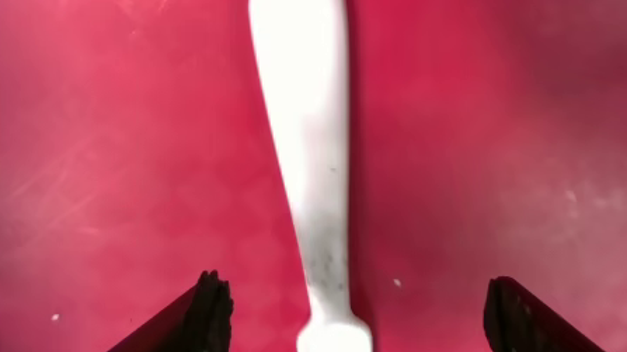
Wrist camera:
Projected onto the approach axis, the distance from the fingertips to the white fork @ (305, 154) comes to 3.6cm.
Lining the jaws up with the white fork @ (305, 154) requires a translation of 1.4cm left and 1.6cm up.
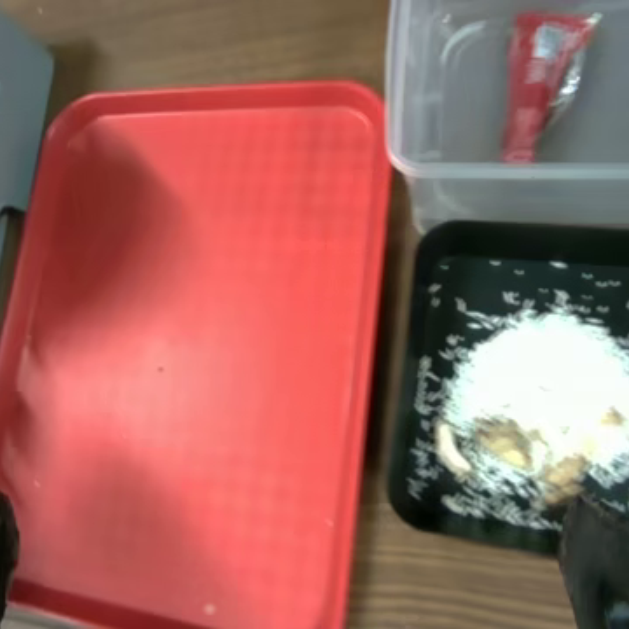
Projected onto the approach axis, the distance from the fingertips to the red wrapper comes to 32.8cm.
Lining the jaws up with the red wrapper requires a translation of 16.4cm right and 5.7cm up.
